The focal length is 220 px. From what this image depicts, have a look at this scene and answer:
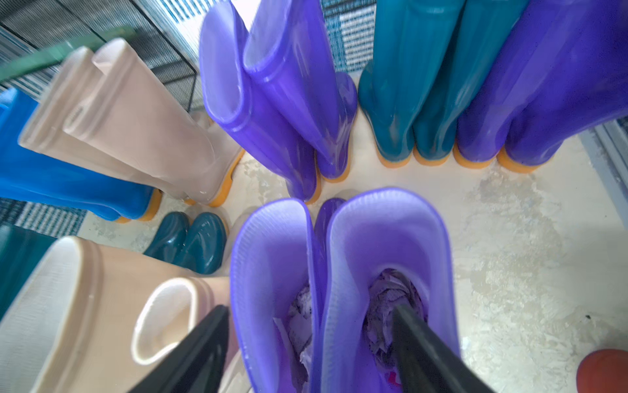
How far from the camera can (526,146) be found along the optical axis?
30.2 centimetres

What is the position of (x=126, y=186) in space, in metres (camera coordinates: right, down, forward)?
(-0.409, -0.018, 0.490)

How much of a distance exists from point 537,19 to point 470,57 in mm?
45

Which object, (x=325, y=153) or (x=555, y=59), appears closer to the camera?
(x=555, y=59)

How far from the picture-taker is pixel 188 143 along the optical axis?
396mm

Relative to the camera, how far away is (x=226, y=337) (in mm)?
95

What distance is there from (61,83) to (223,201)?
0.969 ft

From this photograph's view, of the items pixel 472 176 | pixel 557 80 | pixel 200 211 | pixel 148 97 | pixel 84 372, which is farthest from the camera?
pixel 200 211

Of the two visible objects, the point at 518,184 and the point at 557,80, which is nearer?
the point at 557,80

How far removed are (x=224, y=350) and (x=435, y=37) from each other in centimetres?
26.4

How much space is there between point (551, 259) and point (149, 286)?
0.485 metres

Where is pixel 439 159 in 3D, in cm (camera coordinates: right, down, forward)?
(21.8, -5.5, 37.2)

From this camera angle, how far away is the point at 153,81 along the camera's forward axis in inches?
13.20

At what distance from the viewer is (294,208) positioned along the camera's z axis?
0.142m

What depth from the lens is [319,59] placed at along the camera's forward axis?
27.1cm

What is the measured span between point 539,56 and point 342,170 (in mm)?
268

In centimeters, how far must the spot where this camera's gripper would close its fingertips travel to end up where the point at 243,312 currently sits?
5.3

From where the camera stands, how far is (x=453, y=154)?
15.13 inches

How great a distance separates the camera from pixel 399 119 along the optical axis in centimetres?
30.1

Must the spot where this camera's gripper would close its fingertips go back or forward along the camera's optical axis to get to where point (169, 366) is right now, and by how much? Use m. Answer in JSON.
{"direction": "back", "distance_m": 0.031}

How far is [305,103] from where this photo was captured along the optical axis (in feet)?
0.804

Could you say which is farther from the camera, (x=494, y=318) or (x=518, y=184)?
(x=518, y=184)

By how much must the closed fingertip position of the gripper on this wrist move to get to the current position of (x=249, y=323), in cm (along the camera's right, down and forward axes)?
(-3.7, 2.0, 3.4)

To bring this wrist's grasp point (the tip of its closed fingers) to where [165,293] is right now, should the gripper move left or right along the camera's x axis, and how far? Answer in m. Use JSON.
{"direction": "left", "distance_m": 0.091}

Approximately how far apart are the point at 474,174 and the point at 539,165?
7.8 centimetres

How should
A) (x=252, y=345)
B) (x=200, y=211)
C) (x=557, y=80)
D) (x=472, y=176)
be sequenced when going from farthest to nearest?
(x=200, y=211), (x=472, y=176), (x=557, y=80), (x=252, y=345)

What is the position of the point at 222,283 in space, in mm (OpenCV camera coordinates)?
(-63, 59, 157)
